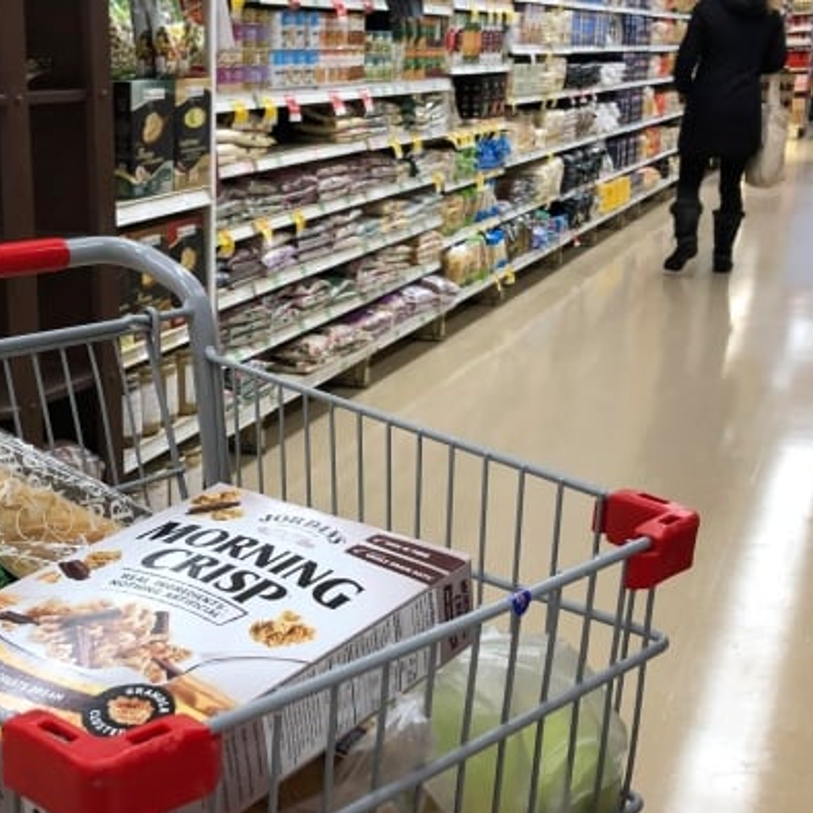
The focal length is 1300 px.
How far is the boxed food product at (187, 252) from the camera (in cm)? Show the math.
Endpoints: (204, 216), (204, 285)
True span ≈ 18.9 cm
Apparent span = 285 − 216 = 69 px
Distance from the camera = focal length × true span ÷ apparent span = 1300 × 18.9 ÷ 69 = 356.1 cm
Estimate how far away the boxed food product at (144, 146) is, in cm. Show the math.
Endpoints: (144, 78), (144, 197)
True span ≈ 29.1 cm
Apparent span = 197 − 78 = 119 px
Distance from the camera = focal length × true span ÷ apparent span = 1300 × 29.1 ÷ 119 = 317.9 cm
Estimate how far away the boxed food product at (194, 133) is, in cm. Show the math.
Endpoints: (192, 78), (189, 187)
True span ≈ 29.0 cm
Apparent span = √((192 − 189)² + (187 − 78)²) = 109 px
Distance from the camera = focal length × true span ÷ apparent span = 1300 × 29.0 ÷ 109 = 345.9 cm
